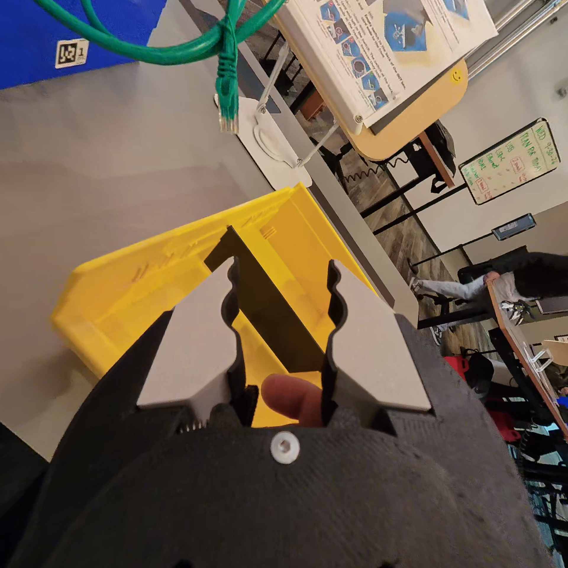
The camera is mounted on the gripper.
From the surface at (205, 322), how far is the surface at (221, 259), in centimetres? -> 19.6 centimetres
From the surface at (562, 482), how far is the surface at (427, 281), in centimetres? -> 259.0 centimetres
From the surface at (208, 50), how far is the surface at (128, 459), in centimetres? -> 21.2 centimetres
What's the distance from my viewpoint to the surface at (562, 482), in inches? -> 101.4 inches
